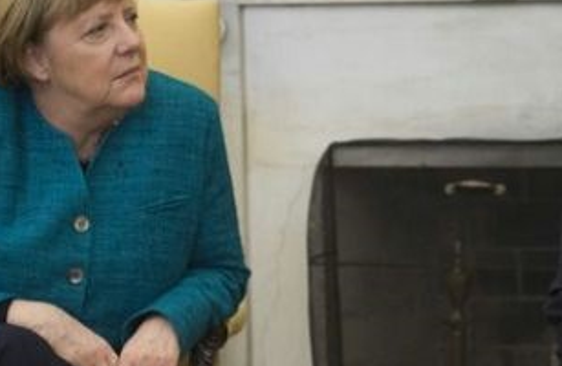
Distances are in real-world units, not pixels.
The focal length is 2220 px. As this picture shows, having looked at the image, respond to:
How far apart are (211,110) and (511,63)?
4.33 feet

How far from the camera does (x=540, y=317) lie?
4194 millimetres

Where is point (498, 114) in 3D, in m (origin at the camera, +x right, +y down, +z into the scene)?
(0.41, -0.13, 4.17)

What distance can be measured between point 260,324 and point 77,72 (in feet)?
5.19

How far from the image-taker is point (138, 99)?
9.31 feet

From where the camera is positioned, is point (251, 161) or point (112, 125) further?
point (251, 161)

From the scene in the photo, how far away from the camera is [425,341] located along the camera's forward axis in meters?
4.28

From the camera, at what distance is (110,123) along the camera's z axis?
2900 millimetres

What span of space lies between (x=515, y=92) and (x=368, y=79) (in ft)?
0.93

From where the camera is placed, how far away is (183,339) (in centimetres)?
277

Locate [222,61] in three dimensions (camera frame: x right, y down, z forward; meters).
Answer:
(-0.11, -0.23, 4.30)

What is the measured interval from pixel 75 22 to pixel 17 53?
86mm

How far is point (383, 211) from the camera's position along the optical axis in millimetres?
4281

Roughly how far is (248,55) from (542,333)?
0.78 meters

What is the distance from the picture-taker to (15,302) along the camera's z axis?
9.05ft

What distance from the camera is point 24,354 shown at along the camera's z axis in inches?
103

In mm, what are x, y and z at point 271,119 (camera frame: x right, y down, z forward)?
(-17, -122, 4297)

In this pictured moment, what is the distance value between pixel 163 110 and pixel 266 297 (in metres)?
1.45

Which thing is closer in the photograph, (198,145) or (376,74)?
(198,145)

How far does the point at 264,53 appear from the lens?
4.29m

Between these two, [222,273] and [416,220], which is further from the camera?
[416,220]
